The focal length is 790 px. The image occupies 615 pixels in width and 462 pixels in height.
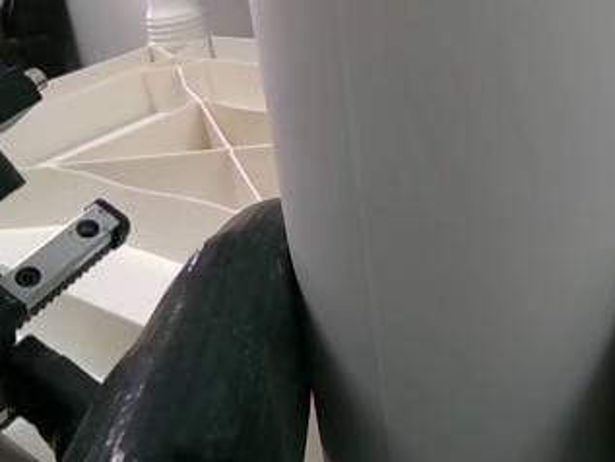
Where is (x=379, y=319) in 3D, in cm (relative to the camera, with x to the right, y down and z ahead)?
(0.6, 0.8, 6.9)

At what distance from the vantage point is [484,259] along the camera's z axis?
6.3 centimetres

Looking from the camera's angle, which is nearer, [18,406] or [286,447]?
[286,447]

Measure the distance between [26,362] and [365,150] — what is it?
176 mm

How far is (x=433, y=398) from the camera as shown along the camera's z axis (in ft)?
0.230

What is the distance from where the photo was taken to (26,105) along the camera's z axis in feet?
0.578

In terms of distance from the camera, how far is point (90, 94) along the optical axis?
572mm

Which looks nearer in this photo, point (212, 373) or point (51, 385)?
point (212, 373)

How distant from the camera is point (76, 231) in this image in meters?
0.222

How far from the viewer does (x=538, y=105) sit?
0.197 feet

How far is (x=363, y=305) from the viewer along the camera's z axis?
2.71 inches

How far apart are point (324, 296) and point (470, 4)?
29mm

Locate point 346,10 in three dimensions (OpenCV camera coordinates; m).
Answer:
(0.003, -0.017, 0.060)

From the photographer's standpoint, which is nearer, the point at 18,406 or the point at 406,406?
the point at 406,406

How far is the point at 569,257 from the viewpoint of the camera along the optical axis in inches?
2.53

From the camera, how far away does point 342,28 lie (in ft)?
0.199

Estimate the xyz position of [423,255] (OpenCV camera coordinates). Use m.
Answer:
(0.010, 0.002, 0.064)

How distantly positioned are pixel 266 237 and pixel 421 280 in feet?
0.060
